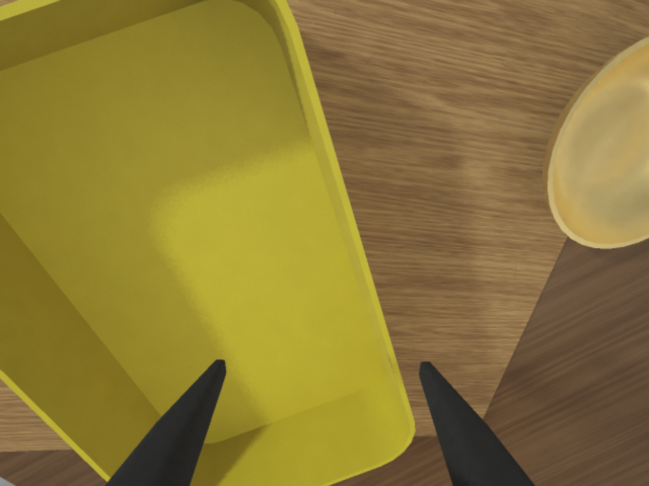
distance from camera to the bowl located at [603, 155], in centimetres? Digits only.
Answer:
22
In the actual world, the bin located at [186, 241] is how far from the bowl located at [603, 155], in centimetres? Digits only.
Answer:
26
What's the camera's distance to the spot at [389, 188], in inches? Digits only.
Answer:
8
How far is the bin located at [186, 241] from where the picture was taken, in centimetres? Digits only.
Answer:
20
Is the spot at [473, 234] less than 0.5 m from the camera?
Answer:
Yes.
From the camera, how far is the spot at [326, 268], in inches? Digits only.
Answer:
9
